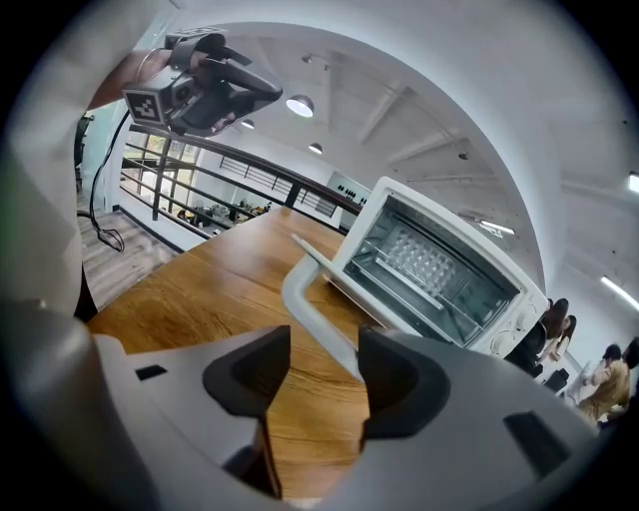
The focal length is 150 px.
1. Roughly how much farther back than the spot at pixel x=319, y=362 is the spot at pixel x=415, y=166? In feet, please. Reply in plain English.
The front-to-back separation from the spot at pixel x=319, y=362 back to the spot at pixel x=415, y=166 is 13.4 feet.
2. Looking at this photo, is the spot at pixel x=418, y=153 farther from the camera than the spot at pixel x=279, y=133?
No
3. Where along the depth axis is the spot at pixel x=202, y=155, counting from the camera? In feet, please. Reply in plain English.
The spot at pixel x=202, y=155 has a depth from the camera of 14.2 feet.
